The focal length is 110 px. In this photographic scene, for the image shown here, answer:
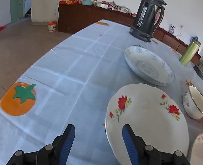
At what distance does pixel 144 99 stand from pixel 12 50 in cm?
257.6

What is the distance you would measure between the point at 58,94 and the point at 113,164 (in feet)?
0.50

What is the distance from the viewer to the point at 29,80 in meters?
0.20

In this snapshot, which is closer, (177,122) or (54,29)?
(177,122)

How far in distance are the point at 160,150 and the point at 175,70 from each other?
367mm

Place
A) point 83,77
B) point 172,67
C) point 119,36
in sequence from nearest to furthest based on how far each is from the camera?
point 83,77
point 172,67
point 119,36

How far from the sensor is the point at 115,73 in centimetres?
26.1

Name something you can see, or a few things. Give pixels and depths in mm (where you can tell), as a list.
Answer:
- dark thermos (148,15): 432 mm
- white enamel bowl (195,105)
- red-flower plate (147,122): 183 mm
- blue-patterned plate (148,65): 322 mm
- green flask (190,53)
- wooden sideboard (97,18): 2049 mm

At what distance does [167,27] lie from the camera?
1.95 metres

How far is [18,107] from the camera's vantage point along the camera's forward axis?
0.482 ft

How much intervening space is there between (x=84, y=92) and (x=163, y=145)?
18.5 cm

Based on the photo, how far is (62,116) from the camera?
0.519 feet

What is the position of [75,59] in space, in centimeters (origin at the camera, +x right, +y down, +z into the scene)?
(-6.6, -6.1, 27.1)

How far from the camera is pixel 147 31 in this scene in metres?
0.49

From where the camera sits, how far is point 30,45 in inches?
72.89

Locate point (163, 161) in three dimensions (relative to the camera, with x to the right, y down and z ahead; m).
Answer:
(0.047, 0.056, 0.054)

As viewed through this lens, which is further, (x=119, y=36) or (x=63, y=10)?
(x=63, y=10)

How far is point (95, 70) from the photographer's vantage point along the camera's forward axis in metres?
0.25
